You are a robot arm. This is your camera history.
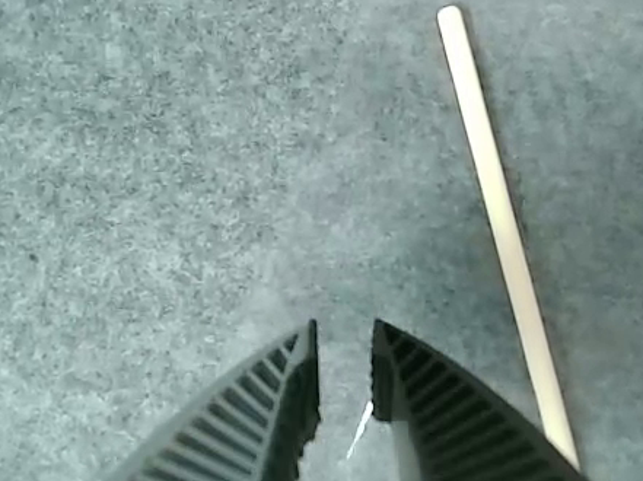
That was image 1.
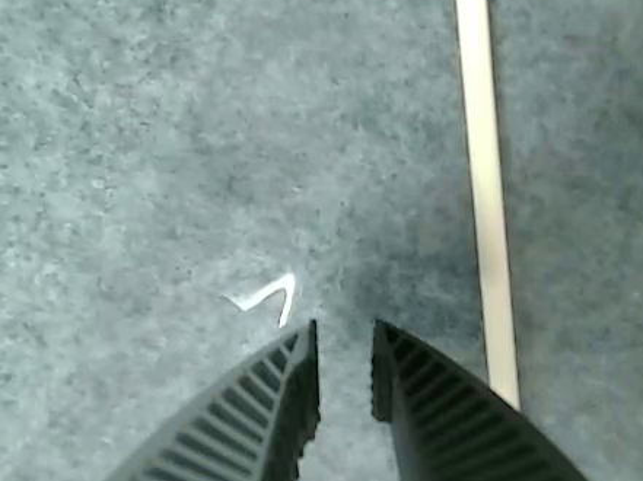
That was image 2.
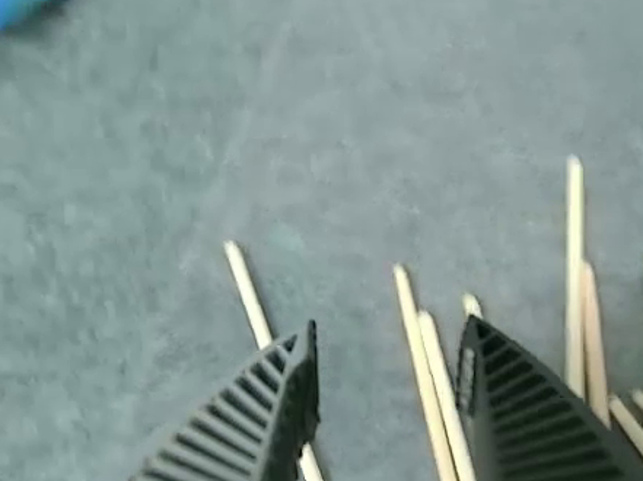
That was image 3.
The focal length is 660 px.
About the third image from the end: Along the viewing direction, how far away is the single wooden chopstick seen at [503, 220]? The distance from the camera to the single wooden chopstick seen at [503, 220] is 15 cm.
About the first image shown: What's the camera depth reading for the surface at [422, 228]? Seen from the camera, the surface at [422, 228] lies at a depth of 16 cm.
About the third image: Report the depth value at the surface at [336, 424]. From where the picture was taken, the surface at [336, 424] is about 25 cm away.
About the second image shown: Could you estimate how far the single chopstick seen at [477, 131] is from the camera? By my estimate, the single chopstick seen at [477, 131] is 13 cm from the camera.
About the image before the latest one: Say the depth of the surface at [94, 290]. The surface at [94, 290] has a depth from the camera of 14 cm.
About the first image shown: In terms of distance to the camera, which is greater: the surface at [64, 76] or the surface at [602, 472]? Of the surface at [64, 76] and the surface at [602, 472], the more remote from the camera is the surface at [64, 76].
